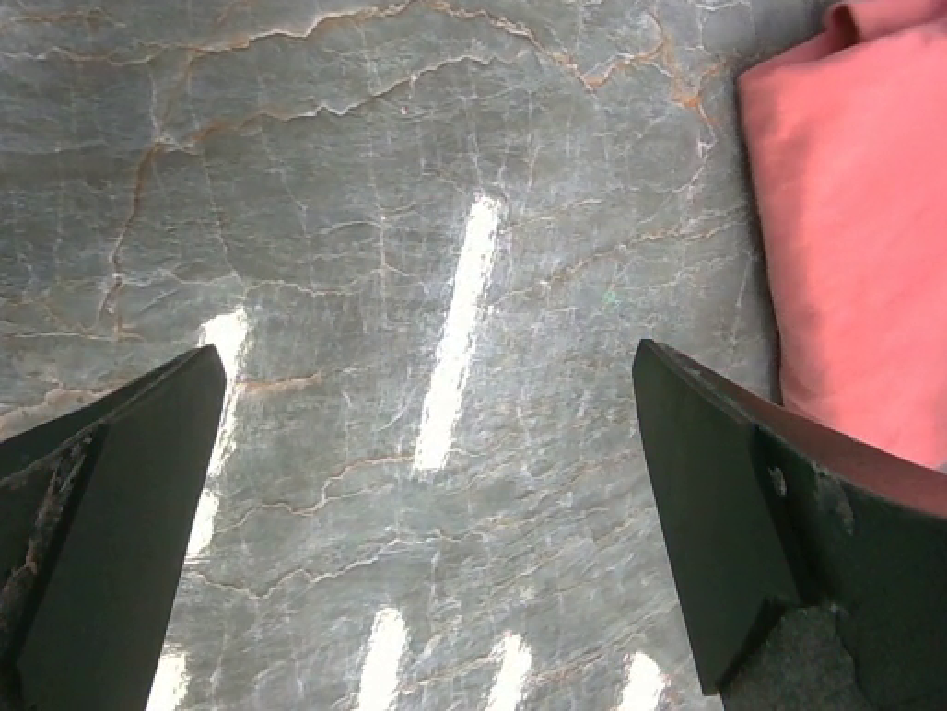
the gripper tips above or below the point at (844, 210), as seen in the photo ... below
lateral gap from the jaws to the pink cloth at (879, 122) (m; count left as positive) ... -0.175
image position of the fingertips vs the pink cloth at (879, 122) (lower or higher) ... lower
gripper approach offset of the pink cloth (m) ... 0.140
